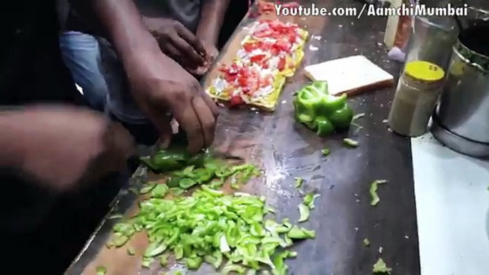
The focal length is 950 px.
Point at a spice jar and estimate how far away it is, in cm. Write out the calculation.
Pixel: (415, 97)
Edge pixels: (402, 135), (428, 62)
Apparent span = sqrt((428 - 402)^2 + (135 - 62)^2) = 77 px
Physical span: about 10.9 cm
Distance = focal length * physical span / apparent span = 950 * 10.9 / 77 = 134.5 cm
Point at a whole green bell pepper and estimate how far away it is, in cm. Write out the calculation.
Pixel: (322, 109)
Edge pixels: (296, 95), (349, 125)
Apparent span = sqrt((349 - 296)^2 + (125 - 95)^2) = 61 px
Physical span: about 8.8 cm
Distance = focal length * physical span / apparent span = 950 * 8.8 / 61 = 137.0 cm
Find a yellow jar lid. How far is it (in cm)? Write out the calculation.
Pixel: (424, 71)
Edge pixels: (405, 68), (444, 75)
Apparent span = sqrt((444 - 405)^2 + (75 - 68)^2) = 40 px
Physical span: about 5.6 cm
Distance = focal length * physical span / apparent span = 950 * 5.6 / 40 = 133.0 cm
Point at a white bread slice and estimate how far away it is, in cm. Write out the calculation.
Pixel: (349, 75)
Edge pixels: (305, 72), (393, 78)
Apparent span = sqrt((393 - 305)^2 + (78 - 72)^2) = 88 px
Physical span: about 13.8 cm
Distance = focal length * physical span / apparent span = 950 * 13.8 / 88 = 149.0 cm
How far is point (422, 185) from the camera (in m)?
1.277
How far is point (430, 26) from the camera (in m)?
1.383
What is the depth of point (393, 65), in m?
1.525
